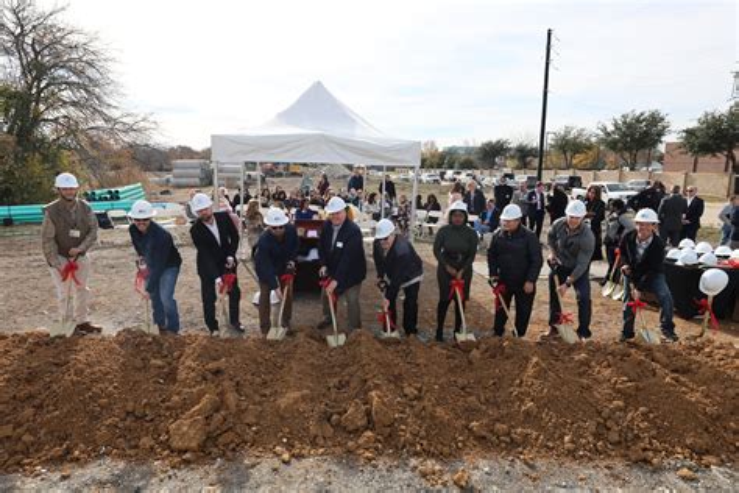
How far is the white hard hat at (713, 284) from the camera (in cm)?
520.7
